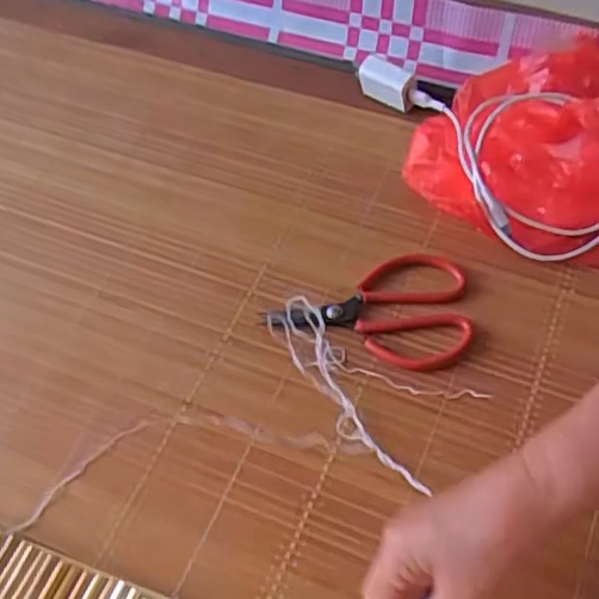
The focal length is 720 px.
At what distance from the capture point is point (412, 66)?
651 mm

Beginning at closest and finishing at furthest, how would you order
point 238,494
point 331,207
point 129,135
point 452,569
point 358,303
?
point 452,569
point 238,494
point 358,303
point 331,207
point 129,135

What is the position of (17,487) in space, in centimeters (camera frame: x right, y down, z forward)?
(-19.0, 12.8, 50.0)

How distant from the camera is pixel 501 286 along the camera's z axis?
1.779ft

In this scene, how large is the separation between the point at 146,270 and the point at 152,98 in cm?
19.2

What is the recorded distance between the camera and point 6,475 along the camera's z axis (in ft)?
1.661

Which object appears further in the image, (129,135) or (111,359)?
(129,135)

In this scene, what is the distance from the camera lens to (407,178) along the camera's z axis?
602 mm

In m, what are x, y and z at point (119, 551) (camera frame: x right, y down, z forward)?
(-0.115, 0.162, 0.467)

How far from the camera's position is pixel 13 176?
654 mm

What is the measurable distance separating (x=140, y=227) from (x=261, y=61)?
0.221m

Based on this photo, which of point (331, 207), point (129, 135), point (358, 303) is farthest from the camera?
point (129, 135)

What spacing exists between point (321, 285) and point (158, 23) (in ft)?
1.167

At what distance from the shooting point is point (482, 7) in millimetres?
609

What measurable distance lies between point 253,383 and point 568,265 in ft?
0.842

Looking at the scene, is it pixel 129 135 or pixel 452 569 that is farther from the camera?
pixel 129 135

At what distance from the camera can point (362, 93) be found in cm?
65.7

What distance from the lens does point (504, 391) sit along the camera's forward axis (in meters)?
0.494

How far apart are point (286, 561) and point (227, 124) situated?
39.4 cm

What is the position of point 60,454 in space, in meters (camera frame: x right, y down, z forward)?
(-0.165, 0.107, 0.510)

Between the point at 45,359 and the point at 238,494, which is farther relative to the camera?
the point at 45,359

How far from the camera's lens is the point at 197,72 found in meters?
0.701

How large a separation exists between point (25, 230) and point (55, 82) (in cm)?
17.5
